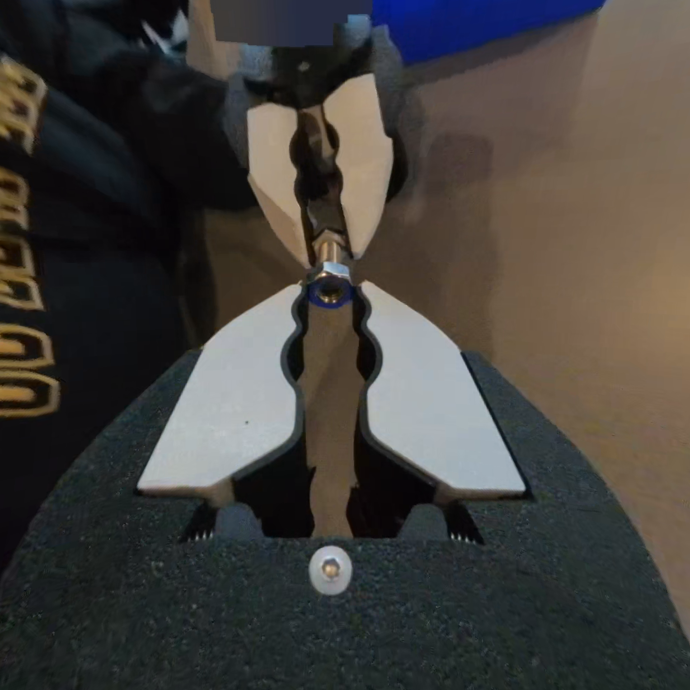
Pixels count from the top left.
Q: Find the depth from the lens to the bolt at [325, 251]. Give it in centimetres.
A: 14.9cm from the camera.
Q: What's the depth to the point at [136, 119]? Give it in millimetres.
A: About 270mm from the camera.
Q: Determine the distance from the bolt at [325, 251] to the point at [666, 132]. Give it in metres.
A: About 0.286m, straight-line.
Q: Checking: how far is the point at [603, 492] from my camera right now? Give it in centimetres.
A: 6.5cm or so.
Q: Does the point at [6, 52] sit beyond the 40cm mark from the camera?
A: no
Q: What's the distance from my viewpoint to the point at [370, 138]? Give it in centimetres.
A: 15.6cm.
